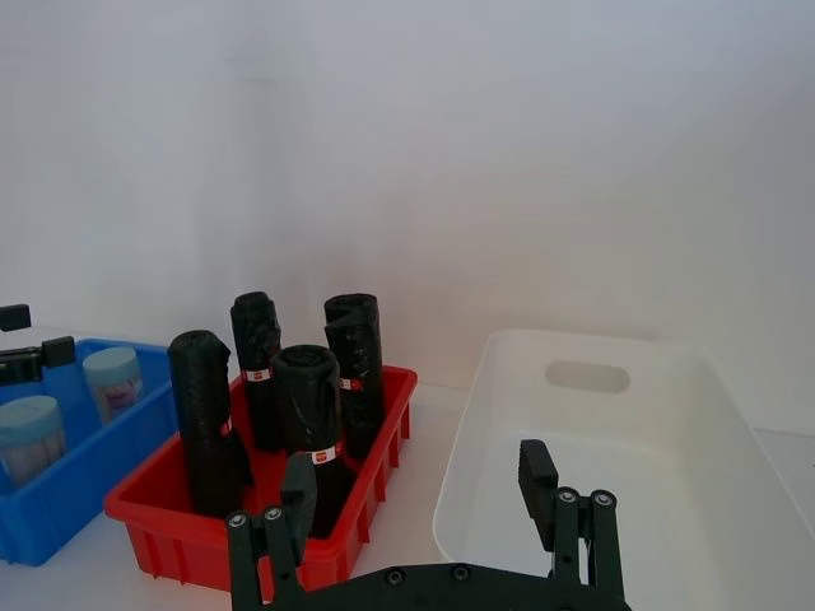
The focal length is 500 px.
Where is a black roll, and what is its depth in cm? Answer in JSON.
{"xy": [217, 458], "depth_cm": 39.1}
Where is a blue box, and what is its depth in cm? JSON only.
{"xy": [49, 509], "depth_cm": 37.8}
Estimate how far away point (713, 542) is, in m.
0.36
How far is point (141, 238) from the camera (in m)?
0.67
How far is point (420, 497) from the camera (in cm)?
44.9
